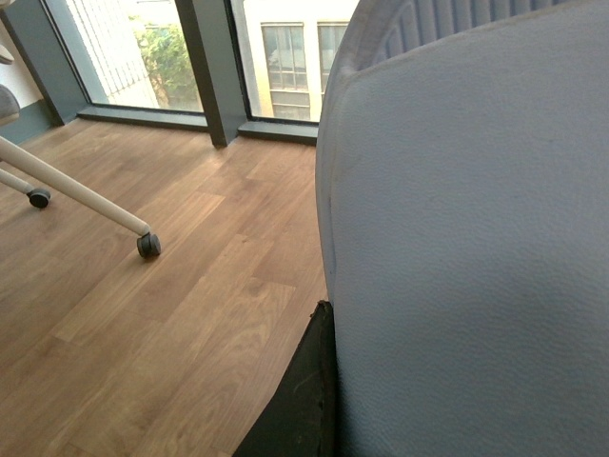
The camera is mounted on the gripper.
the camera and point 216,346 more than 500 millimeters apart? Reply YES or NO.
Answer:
YES
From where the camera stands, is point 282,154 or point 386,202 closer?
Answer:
point 386,202
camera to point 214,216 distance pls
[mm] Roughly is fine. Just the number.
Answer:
1023
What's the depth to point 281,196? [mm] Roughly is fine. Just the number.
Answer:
1058
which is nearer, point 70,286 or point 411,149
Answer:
point 411,149
